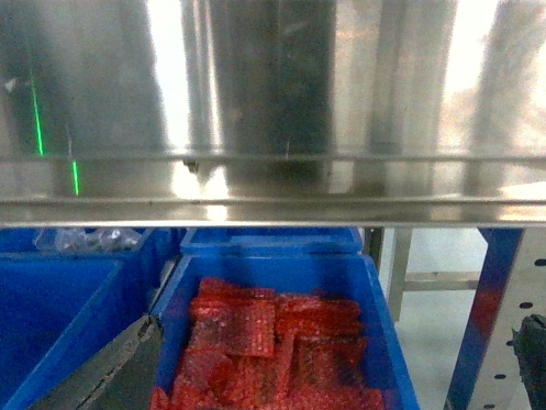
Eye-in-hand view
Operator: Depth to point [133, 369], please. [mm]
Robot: 84
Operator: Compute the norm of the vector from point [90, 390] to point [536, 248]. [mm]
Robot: 381
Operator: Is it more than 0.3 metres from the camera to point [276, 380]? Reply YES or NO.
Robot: YES
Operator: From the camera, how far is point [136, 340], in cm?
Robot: 8.8
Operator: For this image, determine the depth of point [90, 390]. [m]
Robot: 0.074
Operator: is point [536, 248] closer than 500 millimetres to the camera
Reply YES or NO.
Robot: YES
